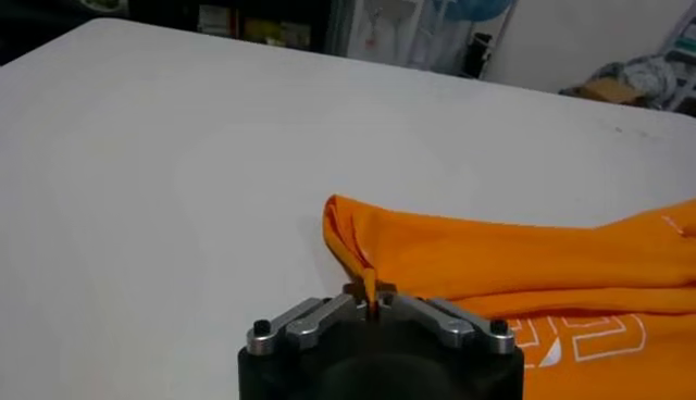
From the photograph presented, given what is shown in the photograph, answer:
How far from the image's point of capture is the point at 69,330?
170 millimetres

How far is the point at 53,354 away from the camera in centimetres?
16.1

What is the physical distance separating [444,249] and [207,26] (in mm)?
1794

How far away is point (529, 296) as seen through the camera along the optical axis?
25.7cm

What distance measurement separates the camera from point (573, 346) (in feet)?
0.777

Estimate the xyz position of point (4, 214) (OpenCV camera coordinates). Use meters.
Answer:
(-0.210, 0.007, 0.215)

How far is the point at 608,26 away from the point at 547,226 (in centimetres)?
250.7

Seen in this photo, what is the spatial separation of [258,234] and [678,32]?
2.980 m

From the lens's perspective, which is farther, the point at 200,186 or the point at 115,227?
the point at 200,186

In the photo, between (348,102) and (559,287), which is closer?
(559,287)

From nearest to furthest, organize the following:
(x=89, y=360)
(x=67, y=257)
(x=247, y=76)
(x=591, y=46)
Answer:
(x=89, y=360), (x=67, y=257), (x=247, y=76), (x=591, y=46)

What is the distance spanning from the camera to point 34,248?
20.1 centimetres

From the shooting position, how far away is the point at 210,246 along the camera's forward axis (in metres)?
0.227

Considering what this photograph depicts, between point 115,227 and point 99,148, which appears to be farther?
point 99,148

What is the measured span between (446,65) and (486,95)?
1698mm

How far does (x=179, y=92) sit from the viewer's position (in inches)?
14.86

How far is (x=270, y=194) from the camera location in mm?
278

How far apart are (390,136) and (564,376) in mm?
265

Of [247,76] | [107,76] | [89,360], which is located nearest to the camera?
[89,360]

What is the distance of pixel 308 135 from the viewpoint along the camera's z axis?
36.0 cm

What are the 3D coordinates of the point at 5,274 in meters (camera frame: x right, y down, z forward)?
(-0.182, 0.037, 0.186)

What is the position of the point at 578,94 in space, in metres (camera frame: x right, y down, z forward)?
(1.427, -0.687, 2.227)

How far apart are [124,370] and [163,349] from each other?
17 mm
